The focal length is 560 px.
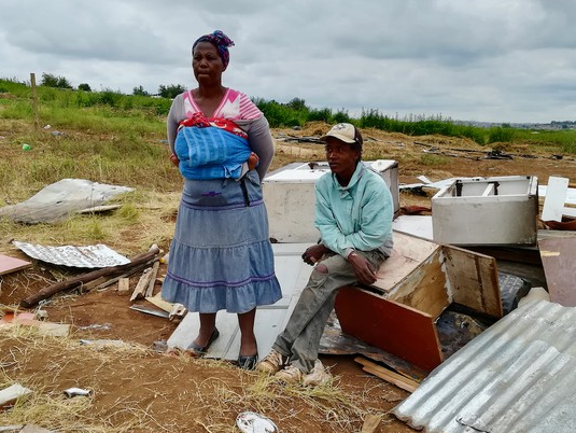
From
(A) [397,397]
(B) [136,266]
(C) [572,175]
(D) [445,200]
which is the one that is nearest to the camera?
(A) [397,397]

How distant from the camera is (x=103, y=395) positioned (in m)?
2.92

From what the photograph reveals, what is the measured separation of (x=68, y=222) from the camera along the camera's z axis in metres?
7.18

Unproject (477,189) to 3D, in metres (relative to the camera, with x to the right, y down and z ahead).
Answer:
(2.08, -0.30, 6.06)

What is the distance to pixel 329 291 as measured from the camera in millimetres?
3547

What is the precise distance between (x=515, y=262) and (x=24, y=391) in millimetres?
3801

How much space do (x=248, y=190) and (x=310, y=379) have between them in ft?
3.93

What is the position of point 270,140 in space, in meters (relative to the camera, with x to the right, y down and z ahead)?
(-0.10, -0.46, 3.43)

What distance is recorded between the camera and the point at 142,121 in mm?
22052

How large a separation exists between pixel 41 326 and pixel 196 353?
1.41 meters

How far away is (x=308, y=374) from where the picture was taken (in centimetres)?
342

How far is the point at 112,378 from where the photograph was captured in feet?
10.2

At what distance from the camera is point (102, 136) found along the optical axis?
1734 cm

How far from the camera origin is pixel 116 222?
7.55m

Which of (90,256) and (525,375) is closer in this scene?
(525,375)

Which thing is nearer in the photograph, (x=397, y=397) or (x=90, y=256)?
(x=397, y=397)

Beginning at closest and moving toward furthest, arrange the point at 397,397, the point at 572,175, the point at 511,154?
1. the point at 397,397
2. the point at 572,175
3. the point at 511,154

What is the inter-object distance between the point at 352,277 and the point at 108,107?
82.5ft

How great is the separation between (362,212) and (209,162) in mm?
1078

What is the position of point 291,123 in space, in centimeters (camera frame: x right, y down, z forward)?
(19, -507, 3061)

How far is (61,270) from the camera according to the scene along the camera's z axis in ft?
18.6

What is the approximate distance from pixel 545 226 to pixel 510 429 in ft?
11.2

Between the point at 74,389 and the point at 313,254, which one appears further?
the point at 313,254
